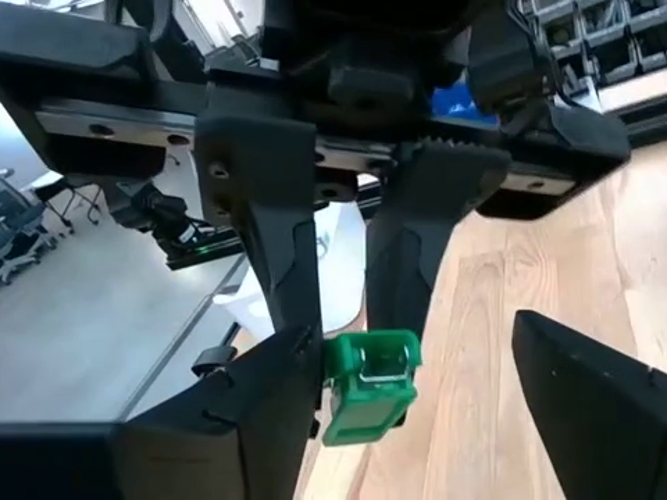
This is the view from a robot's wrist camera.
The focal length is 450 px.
how far is pixel (544, 164) from pixel (335, 67) in real life
I need it in inches. Round it. Answer: about 3 inches
how far is pixel (509, 327) from pixel (207, 177) in real life
I need it in inches. Round it. Answer: about 12 inches
how far is pixel (118, 304) from pixel (96, 352) in real life
I need it in inches. Round it. Answer: about 21 inches
When you look at this photo, can you tell me which of the two, pixel (509, 327) or pixel (96, 352), is positioned farther away from the camera that took it? Answer: pixel (96, 352)
Under 9.7 inches from the camera, pixel (335, 67)? Answer: yes
Find the distance between pixel (264, 84) and the camera. I need it in inches. Round it. Answer: about 5 inches
depth of pixel (207, 177)
I need it in inches. Round it. Answer: about 5 inches
